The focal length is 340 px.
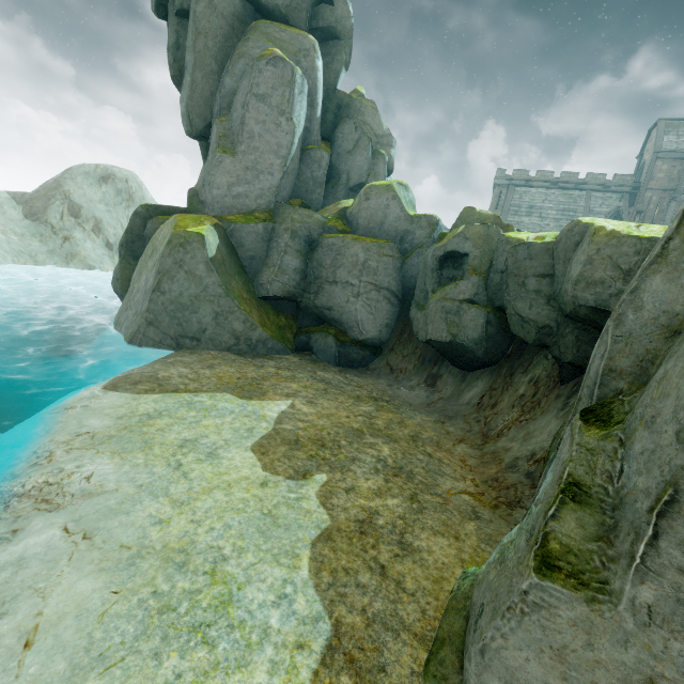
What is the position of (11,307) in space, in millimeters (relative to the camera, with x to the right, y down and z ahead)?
(-21051, -2211, 21766)

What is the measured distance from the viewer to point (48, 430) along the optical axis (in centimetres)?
754

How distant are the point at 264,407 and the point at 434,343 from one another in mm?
6547

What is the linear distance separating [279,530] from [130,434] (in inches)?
167

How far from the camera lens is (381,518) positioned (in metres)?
6.21

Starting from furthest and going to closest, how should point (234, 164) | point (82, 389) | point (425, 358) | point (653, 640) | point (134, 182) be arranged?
point (134, 182) > point (234, 164) > point (425, 358) > point (82, 389) > point (653, 640)

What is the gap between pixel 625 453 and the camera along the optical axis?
1.80 m

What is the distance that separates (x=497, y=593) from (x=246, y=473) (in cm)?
562

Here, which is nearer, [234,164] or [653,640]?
[653,640]

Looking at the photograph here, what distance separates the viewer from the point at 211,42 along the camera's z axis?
17.7 metres

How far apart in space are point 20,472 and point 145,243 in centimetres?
1556

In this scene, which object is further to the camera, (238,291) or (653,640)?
(238,291)

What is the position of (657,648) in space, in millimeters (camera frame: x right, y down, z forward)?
(1384, 1342, 1499)

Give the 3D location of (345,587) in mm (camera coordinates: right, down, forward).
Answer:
(51, 3376, 4707)

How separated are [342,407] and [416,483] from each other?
398 centimetres

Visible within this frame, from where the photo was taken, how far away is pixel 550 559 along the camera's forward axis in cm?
182

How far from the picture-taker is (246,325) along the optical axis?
49.5 feet

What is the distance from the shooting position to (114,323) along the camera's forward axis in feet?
54.6

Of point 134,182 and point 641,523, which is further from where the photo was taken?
point 134,182

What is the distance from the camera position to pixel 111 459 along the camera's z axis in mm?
6594

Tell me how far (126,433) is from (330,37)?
24876 millimetres

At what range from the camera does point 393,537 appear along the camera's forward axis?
5.82 metres

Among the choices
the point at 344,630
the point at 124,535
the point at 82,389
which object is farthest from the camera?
the point at 82,389
